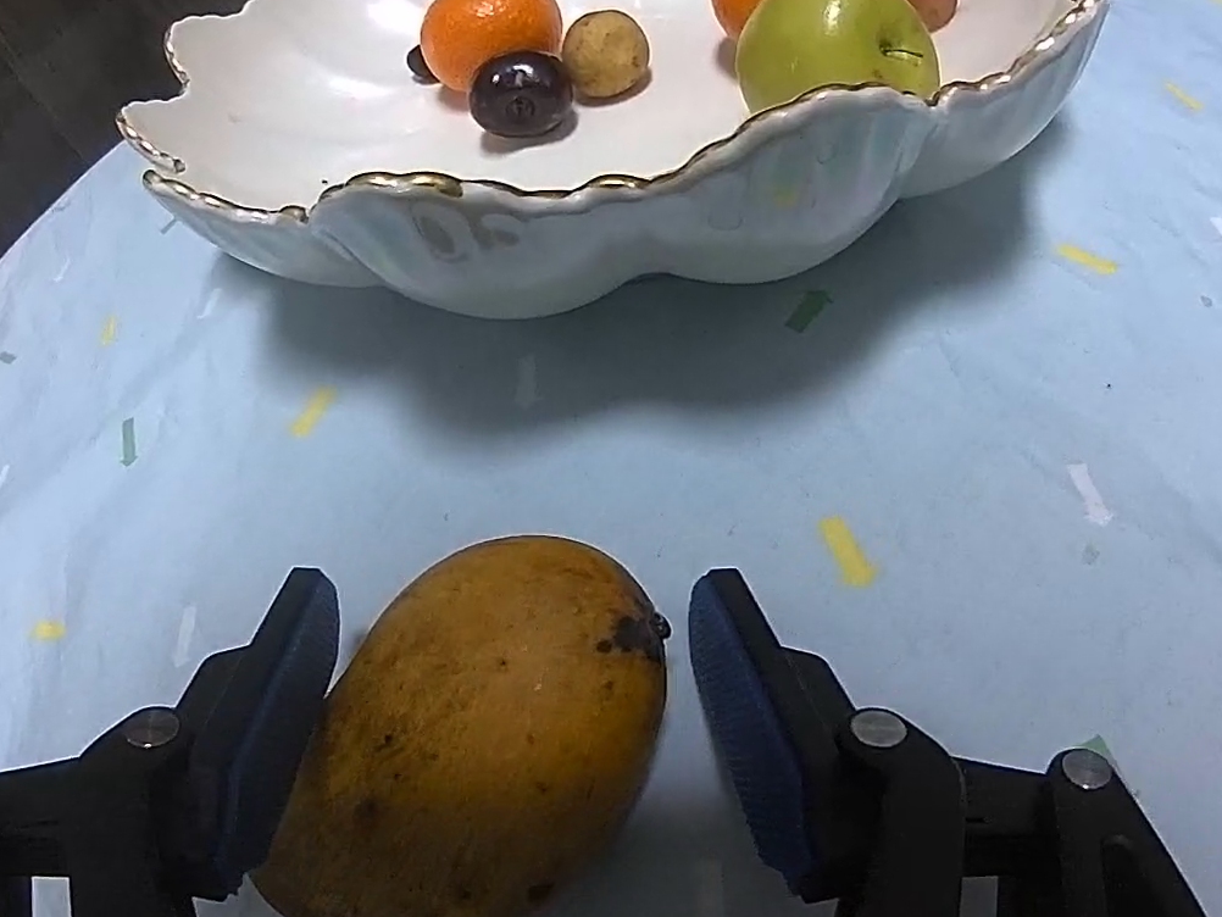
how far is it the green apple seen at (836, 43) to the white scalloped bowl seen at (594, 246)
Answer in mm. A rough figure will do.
77 mm
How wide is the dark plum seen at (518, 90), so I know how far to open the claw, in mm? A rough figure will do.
29 mm
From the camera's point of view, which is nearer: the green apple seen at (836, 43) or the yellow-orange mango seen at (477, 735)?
The yellow-orange mango
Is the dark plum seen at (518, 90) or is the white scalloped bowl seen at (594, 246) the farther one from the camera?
The dark plum
